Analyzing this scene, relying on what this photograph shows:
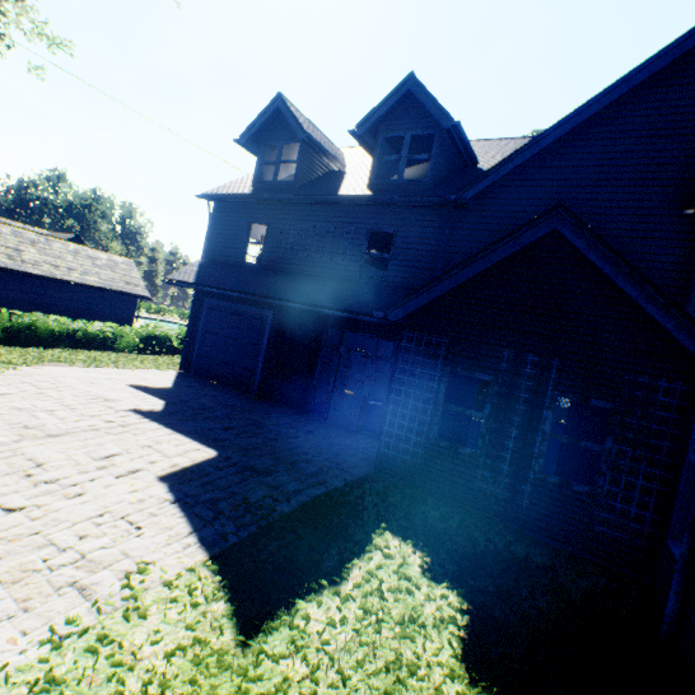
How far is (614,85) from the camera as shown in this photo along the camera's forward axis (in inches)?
353

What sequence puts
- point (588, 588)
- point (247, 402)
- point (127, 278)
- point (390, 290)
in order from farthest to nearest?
point (127, 278)
point (247, 402)
point (390, 290)
point (588, 588)

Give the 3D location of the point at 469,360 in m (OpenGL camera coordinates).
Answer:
(2.42, -0.26, -8.11)

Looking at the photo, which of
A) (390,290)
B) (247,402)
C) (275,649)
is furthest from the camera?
(247,402)

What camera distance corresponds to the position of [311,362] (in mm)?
13048

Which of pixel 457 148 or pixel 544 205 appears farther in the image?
pixel 457 148

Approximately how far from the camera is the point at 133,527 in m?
5.30

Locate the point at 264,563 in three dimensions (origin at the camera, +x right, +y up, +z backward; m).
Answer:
(-1.03, -2.66, -5.07)

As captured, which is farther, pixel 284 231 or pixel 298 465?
pixel 284 231

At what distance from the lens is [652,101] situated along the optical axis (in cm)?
900

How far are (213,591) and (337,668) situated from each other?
1514 millimetres

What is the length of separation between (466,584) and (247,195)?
1344 cm

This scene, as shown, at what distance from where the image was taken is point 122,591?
4256mm

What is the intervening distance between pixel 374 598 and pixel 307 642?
95cm

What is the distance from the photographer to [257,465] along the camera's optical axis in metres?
7.73

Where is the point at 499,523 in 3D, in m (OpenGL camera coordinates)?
(2.81, -3.25, -7.56)

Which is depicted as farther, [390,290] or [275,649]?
[390,290]

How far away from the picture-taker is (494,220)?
1052 centimetres

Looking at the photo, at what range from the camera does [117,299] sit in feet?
83.1

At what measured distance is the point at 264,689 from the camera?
366 centimetres

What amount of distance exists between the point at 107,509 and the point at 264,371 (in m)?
8.54

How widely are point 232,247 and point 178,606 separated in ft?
42.5

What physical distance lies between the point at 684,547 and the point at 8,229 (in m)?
29.3
